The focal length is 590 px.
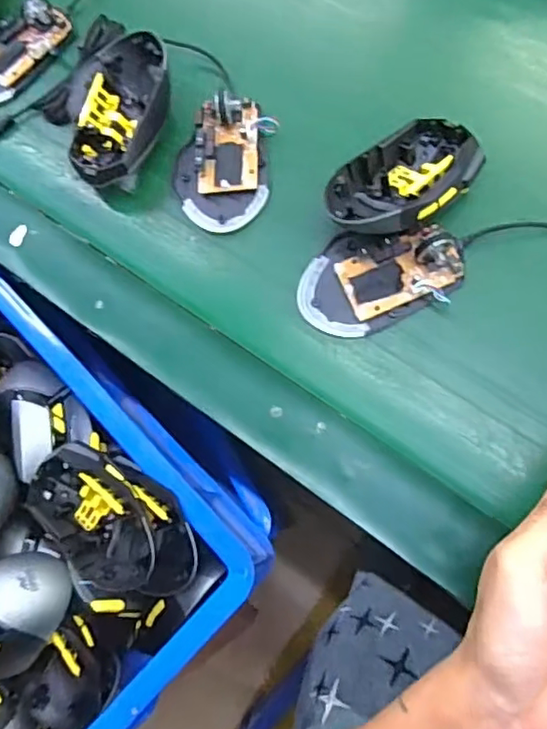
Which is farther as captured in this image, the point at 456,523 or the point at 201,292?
the point at 201,292

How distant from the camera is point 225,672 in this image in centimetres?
99.4

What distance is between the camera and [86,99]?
0.436 metres

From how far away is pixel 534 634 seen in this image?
26.5 cm

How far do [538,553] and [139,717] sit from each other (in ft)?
1.001

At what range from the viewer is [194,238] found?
1.417 feet

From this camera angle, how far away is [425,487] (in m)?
0.370

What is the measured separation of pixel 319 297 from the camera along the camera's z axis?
15.80 inches

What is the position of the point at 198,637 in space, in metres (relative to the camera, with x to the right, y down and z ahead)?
(-0.053, 0.193, 0.434)

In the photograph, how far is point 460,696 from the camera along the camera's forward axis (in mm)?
278

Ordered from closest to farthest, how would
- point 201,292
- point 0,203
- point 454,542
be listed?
point 454,542
point 201,292
point 0,203

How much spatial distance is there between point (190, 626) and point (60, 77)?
17.53 inches

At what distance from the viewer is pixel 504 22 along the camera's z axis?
1.428 ft

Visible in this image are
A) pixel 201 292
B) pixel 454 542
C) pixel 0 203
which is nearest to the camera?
pixel 454 542

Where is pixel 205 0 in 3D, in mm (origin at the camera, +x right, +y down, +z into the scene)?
(-57, -306, 479)

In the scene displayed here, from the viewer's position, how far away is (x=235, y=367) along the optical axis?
40.9cm

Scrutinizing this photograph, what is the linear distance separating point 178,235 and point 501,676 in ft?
1.104

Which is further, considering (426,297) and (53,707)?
(53,707)

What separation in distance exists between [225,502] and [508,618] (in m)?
0.338

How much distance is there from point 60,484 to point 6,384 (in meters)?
0.101

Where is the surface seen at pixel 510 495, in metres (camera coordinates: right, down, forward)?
(0.144, 0.079, 0.355)

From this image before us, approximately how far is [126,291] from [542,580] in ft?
1.061
